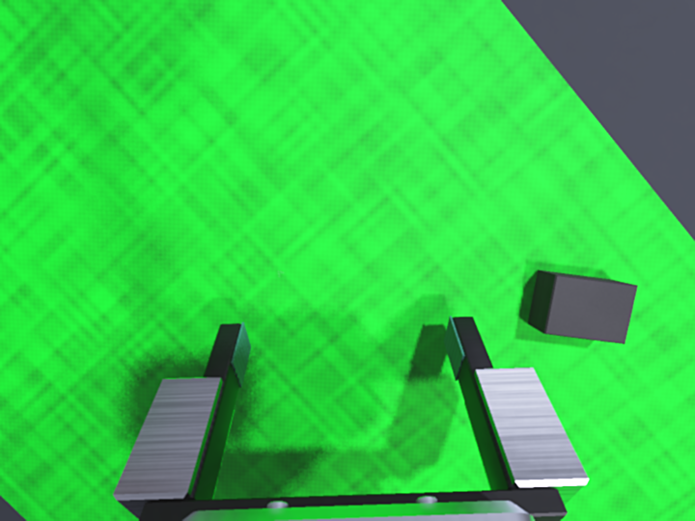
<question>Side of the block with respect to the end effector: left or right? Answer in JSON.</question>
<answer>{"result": "right"}</answer>
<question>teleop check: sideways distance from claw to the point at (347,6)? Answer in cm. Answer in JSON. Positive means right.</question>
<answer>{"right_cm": 0.2}</answer>
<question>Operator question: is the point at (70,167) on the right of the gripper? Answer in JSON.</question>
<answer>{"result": false}</answer>
